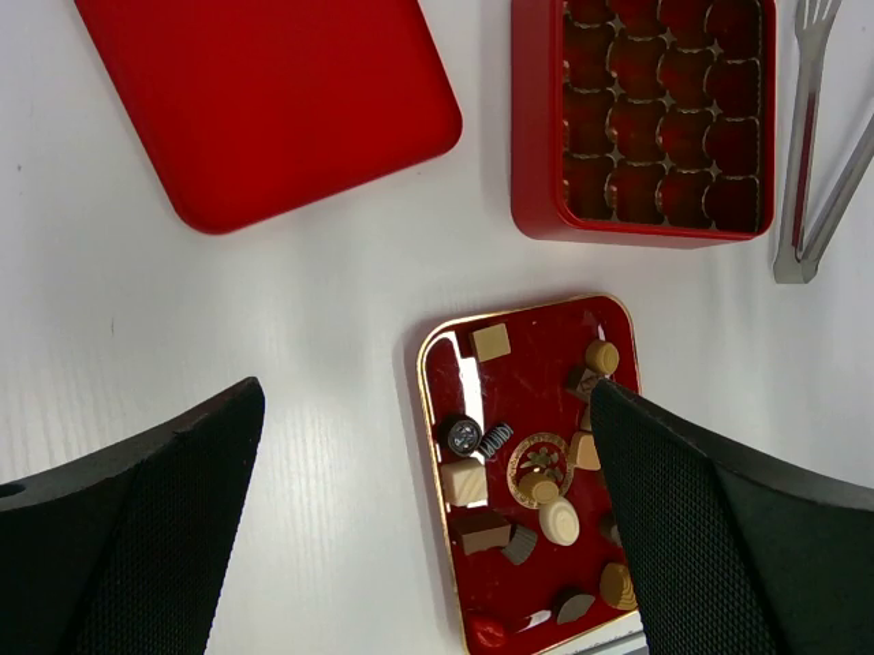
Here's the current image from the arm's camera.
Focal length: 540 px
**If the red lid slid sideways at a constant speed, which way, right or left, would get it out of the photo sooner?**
Left.

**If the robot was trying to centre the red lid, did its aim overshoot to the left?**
No.

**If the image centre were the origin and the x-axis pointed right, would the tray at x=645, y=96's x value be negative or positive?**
Positive.

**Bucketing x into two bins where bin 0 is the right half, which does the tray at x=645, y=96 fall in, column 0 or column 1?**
Column 0.

